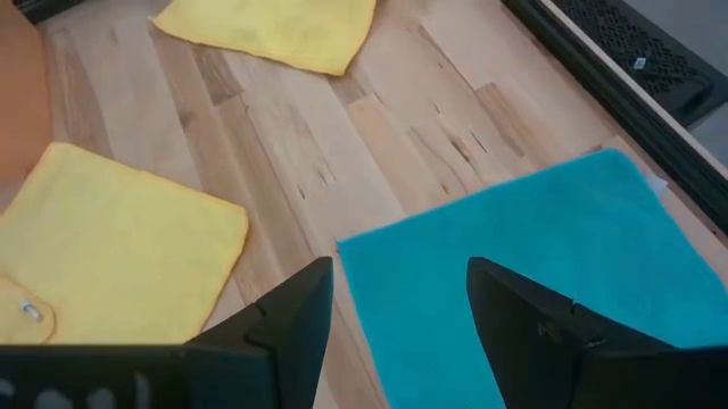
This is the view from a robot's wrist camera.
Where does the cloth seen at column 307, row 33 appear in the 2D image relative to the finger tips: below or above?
above
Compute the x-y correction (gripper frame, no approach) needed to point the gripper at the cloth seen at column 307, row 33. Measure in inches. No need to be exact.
left 3 and up 4
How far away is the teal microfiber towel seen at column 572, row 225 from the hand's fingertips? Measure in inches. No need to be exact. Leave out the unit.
11
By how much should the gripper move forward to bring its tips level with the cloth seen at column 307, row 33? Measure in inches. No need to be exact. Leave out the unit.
16
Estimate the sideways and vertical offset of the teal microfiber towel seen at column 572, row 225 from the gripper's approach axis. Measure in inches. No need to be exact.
right 7 and down 3
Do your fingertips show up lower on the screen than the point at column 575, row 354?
no
